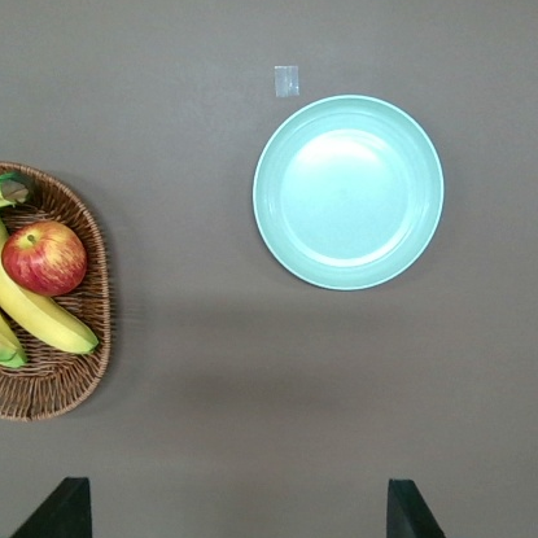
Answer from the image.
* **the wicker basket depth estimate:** 56.6 centimeters
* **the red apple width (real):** 7.8 centimeters
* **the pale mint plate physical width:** 19.7 centimeters
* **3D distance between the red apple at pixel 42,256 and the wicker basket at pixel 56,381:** 16.0 centimeters
